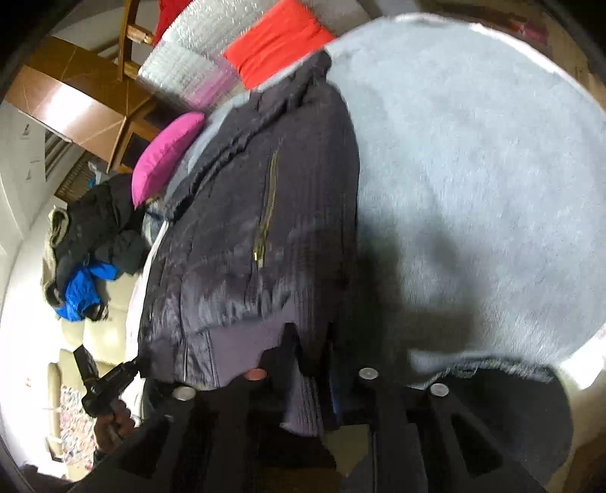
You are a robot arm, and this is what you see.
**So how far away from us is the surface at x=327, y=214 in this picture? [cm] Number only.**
14.8

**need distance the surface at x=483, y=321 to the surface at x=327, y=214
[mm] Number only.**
117

